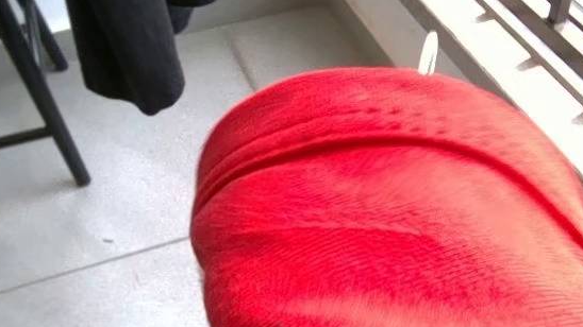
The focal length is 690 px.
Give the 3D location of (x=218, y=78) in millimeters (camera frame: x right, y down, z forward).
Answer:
(-158, -186, 1501)

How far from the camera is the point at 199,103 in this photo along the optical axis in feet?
4.737

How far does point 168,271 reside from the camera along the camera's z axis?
113.4cm

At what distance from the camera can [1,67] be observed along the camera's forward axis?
1.569 meters

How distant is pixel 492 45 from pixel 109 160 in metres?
0.739

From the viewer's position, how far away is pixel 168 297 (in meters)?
1.095

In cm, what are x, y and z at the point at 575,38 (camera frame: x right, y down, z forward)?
(38.2, -16.9, 92.9)

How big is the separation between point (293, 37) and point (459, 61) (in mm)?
597

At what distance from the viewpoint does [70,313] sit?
108.3cm

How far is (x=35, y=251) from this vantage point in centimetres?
118.4

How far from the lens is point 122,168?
4.323 ft

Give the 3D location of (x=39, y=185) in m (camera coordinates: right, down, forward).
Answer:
(-0.474, 0.041, 1.298)

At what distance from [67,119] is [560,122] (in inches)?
38.46

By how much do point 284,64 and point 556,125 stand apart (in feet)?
2.427

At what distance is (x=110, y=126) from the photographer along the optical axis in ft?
4.628

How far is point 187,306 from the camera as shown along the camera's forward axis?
3.547 feet

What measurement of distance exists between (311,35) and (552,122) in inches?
30.90

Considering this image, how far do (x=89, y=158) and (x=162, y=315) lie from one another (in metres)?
0.414
